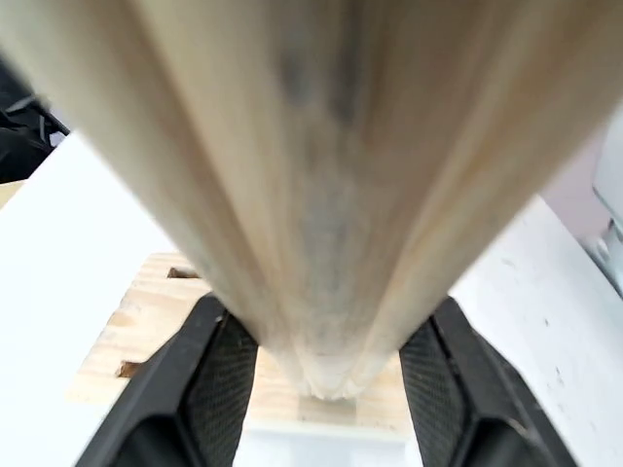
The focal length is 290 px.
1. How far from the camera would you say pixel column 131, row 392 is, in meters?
0.059 m
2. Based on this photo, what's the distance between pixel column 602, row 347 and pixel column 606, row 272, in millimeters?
81 mm
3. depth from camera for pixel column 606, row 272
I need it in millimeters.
250 mm
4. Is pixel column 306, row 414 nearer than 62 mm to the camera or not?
No
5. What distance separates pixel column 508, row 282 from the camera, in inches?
9.6 in
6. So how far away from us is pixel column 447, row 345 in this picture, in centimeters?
6.2 cm
